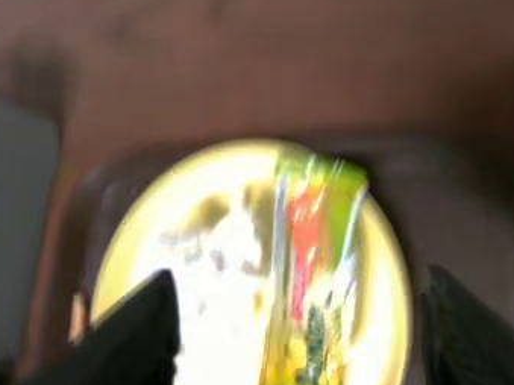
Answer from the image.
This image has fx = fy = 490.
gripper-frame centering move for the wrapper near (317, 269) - right by 1.4 cm and down by 10.5 cm
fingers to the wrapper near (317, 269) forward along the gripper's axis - 13.6 cm
